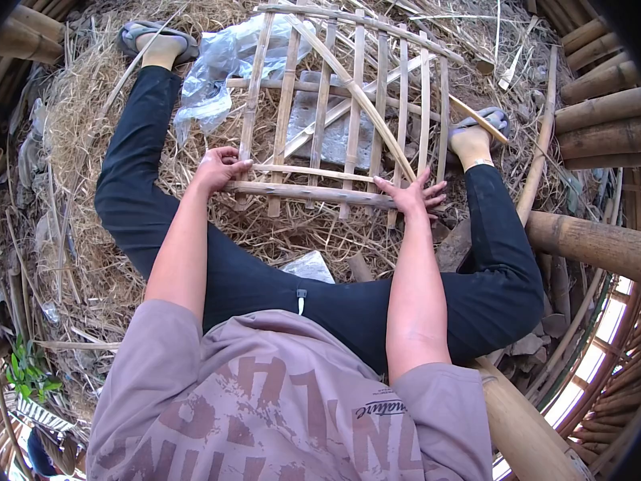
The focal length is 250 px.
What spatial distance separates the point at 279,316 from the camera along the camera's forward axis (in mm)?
334

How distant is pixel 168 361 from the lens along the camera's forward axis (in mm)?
193

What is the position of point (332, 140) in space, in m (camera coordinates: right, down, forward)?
(0.028, -0.214, 0.498)

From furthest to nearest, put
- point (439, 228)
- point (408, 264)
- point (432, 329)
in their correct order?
1. point (439, 228)
2. point (408, 264)
3. point (432, 329)

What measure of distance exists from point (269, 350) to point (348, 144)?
415mm

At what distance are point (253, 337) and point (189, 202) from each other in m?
0.241

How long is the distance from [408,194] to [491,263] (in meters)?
0.217

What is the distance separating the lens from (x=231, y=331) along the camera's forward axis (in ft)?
1.036

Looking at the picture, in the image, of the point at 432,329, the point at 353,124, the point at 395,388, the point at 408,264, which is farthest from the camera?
the point at 353,124

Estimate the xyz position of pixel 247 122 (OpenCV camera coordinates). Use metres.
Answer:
(-0.145, -0.243, 0.446)

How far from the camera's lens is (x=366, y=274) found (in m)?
0.559

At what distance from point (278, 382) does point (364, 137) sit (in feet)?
1.593

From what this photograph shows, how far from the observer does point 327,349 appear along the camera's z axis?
324 millimetres

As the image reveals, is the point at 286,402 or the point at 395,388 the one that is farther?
the point at 395,388

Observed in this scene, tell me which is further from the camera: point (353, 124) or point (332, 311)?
point (353, 124)

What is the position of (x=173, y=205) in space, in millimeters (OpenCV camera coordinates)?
(-260, -64, 380)

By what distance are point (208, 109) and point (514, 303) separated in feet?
2.434

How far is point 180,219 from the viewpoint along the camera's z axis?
339 mm

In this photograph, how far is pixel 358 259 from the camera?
1.810 ft

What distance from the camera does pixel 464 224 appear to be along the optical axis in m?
0.555

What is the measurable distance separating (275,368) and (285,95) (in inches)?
18.85

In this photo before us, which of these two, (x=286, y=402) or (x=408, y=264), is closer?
(x=286, y=402)

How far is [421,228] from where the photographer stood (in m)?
0.408
